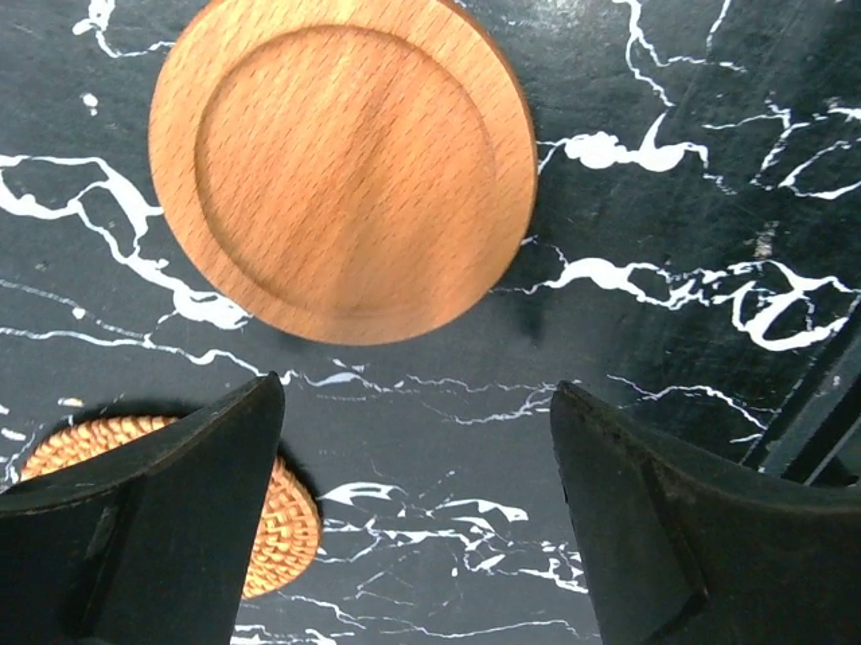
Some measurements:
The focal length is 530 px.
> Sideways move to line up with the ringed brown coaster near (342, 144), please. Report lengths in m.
0.016 m to the left
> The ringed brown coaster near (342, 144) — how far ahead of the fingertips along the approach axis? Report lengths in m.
around 0.025 m
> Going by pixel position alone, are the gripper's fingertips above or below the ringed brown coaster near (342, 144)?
below
